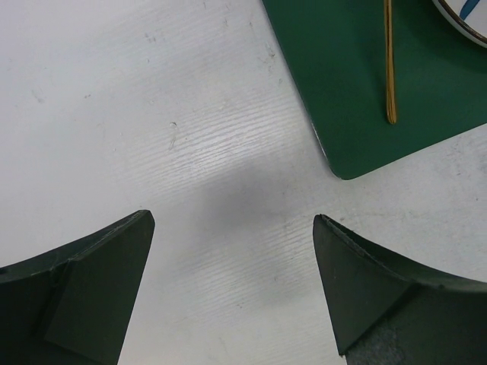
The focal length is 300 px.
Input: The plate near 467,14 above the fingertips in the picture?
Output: yes
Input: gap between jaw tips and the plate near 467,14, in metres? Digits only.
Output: 0.241
